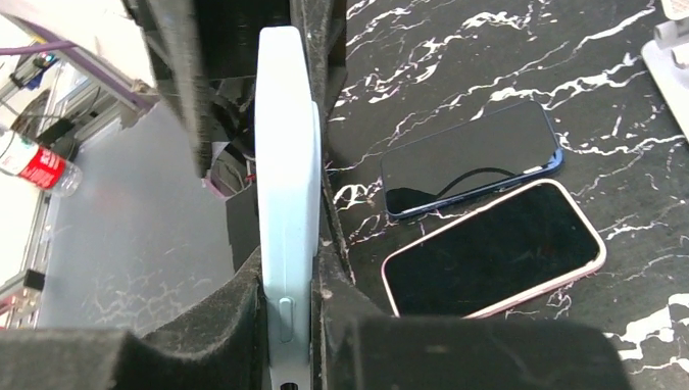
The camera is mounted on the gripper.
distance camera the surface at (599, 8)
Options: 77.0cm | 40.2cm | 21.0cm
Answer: 40.2cm
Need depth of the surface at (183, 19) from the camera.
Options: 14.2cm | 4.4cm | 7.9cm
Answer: 14.2cm
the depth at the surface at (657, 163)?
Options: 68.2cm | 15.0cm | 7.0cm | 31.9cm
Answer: 31.9cm
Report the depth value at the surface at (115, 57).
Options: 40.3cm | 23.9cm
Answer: 40.3cm
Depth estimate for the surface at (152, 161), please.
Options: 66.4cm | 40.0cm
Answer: 66.4cm
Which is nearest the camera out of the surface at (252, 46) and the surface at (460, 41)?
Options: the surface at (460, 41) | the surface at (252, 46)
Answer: the surface at (252, 46)
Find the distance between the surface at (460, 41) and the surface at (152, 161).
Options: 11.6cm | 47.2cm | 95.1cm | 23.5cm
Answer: 47.2cm
